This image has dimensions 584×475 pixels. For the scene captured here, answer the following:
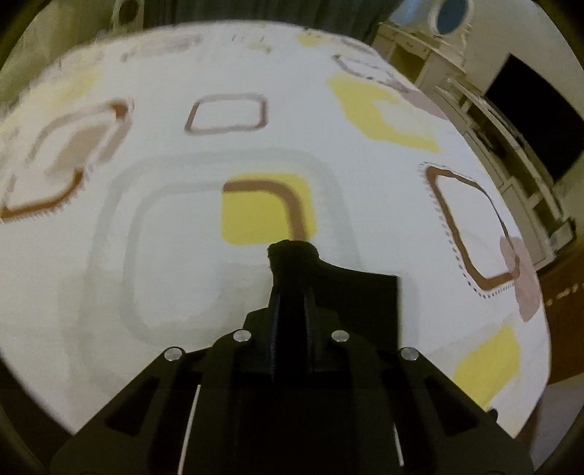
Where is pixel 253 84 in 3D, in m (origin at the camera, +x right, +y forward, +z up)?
(-0.067, 0.318, 0.258)

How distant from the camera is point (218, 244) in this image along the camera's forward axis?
17.0cm

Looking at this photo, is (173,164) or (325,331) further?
(173,164)

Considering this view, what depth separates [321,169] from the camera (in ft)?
0.774

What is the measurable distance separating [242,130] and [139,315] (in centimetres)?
22.5

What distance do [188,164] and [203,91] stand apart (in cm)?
18.0

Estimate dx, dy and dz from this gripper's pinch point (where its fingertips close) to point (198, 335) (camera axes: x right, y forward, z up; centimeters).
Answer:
(-6.6, 0.4, -3.2)

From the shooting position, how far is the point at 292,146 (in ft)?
0.808

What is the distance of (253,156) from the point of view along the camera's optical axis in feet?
0.740

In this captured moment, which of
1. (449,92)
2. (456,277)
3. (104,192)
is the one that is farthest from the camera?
(449,92)

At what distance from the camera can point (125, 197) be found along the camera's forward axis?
0.557 feet

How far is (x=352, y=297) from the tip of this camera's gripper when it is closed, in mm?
54

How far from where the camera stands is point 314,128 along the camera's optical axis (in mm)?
276

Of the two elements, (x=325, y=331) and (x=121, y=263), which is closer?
(x=325, y=331)

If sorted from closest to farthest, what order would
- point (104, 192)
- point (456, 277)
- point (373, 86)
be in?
point (104, 192), point (456, 277), point (373, 86)

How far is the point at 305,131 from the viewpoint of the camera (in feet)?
0.877

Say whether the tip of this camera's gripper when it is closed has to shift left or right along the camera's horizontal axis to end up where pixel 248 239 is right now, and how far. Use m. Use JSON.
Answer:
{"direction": "left", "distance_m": 0.037}

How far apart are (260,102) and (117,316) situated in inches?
12.48

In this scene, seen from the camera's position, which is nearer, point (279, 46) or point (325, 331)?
point (325, 331)

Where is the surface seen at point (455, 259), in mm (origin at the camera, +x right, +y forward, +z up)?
(197, 217, -29)

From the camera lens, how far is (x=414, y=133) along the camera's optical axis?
354mm

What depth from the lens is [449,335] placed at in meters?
0.168

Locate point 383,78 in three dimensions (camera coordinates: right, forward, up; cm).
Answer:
(28.3, 52.9, 49.0)

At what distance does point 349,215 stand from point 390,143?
182 mm

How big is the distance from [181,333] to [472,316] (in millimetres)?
289

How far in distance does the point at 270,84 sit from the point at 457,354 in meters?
0.474

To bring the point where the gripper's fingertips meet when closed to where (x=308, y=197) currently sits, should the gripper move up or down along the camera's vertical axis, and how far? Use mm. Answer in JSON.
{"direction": "up", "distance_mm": 73}
